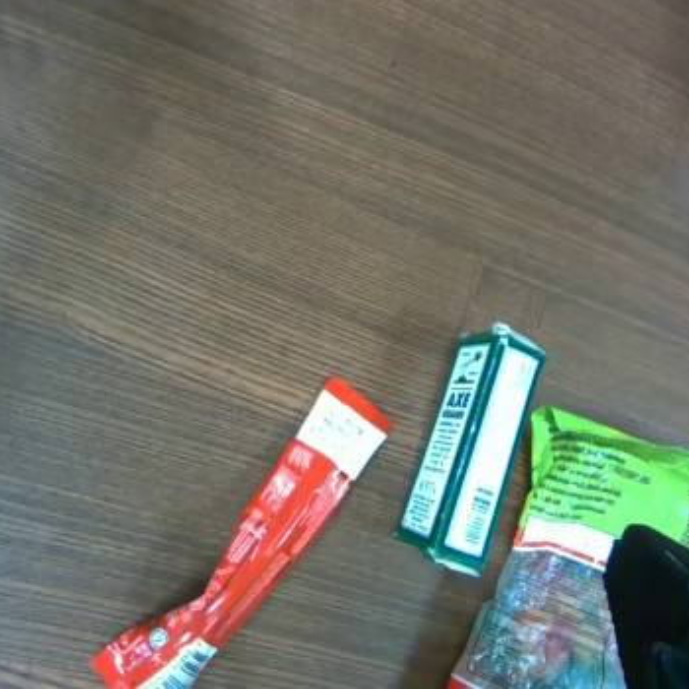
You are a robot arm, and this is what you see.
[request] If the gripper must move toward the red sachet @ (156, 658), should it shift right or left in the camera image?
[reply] left
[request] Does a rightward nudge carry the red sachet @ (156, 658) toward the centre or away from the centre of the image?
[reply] toward the centre
